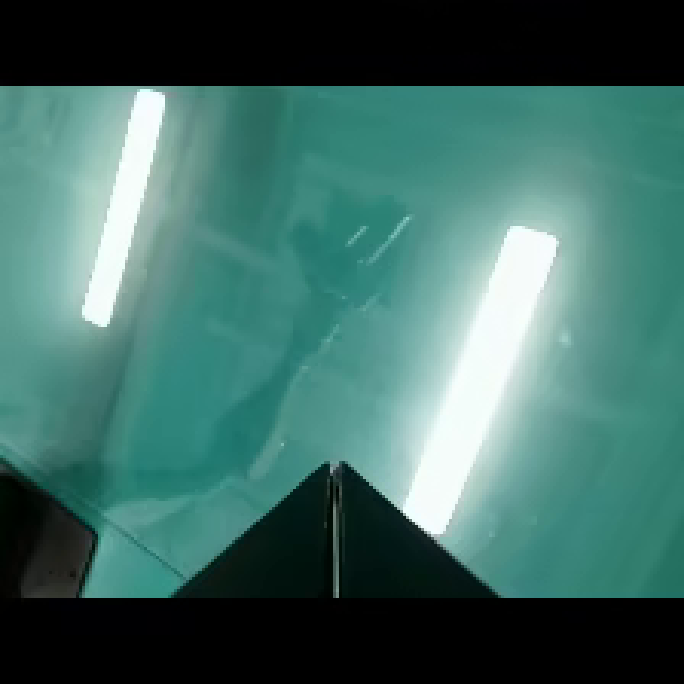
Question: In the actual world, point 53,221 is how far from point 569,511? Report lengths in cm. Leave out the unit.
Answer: 57.3

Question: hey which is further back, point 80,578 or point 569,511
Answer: point 80,578

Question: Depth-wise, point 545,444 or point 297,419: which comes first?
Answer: point 545,444

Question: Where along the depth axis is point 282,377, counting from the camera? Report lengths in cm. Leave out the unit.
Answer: 58.9

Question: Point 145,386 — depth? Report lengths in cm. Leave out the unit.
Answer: 67.7

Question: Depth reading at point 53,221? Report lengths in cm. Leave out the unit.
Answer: 73.6

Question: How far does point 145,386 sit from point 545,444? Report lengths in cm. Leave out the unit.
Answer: 37.5

